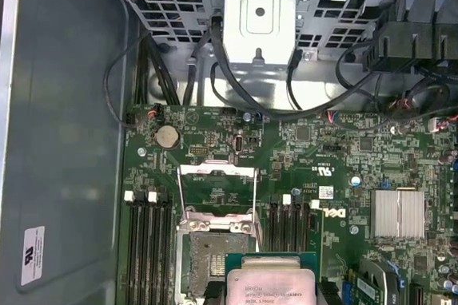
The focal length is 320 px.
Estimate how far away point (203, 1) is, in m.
0.23
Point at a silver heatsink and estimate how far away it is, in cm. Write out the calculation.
Pixel: (396, 210)
Edge pixels: (372, 213), (424, 214)
Apparent size = √((424 - 372)² + (214 - 213)²) = 52 px
True size ≈ 4.5 cm
Distance from the camera = focal length × true size / apparent size = 320 × 4.5 / 52 = 27.7 cm
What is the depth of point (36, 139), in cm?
16.6
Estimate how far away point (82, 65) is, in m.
0.21
